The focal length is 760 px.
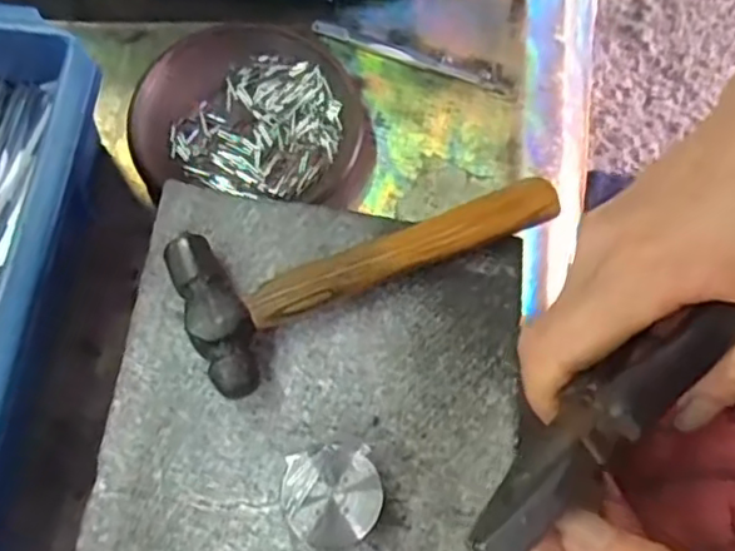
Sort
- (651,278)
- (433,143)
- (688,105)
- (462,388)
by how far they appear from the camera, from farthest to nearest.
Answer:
(688,105) > (433,143) > (462,388) > (651,278)

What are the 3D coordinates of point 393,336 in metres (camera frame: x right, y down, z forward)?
(0.010, 0.023, 0.294)

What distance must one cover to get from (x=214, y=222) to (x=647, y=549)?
197mm

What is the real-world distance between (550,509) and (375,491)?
65 mm

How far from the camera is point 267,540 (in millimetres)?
263

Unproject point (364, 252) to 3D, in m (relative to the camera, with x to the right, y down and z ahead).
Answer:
(-0.001, -0.009, 0.290)

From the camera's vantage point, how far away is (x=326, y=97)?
0.391 m

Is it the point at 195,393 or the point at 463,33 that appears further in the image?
the point at 463,33

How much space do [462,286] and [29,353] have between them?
7.48 inches

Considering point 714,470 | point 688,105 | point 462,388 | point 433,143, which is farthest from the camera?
point 688,105

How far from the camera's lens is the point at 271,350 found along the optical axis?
0.952ft

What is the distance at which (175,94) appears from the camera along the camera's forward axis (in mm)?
389

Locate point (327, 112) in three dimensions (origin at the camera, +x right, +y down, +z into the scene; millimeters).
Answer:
(-21, -84, 389)

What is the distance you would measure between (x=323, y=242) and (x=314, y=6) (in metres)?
0.179

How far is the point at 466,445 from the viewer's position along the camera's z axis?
0.917 feet

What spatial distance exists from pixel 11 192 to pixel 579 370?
23.2cm

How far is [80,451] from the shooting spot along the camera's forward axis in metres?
0.329

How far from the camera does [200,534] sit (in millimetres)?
262

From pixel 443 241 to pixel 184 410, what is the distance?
11.8cm

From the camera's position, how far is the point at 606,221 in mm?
259

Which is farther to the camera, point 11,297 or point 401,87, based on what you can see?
point 401,87

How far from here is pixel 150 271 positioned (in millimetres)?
301

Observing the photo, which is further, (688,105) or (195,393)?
(688,105)
